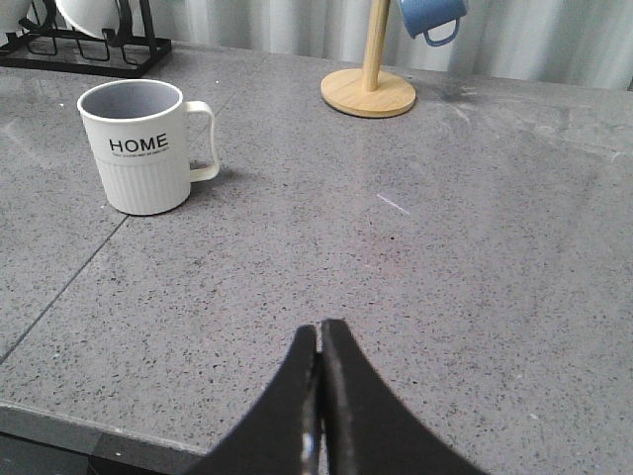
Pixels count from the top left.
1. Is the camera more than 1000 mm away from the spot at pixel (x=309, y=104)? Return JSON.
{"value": false}
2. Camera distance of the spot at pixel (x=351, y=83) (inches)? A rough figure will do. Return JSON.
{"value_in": 26}
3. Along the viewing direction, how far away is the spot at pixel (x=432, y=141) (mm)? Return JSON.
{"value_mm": 570}
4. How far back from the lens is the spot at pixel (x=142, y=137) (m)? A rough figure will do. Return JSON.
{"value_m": 0.39}
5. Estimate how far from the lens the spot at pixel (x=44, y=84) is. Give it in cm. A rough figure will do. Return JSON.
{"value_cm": 65}
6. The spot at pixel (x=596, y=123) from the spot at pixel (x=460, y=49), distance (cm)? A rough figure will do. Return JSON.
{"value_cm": 25}
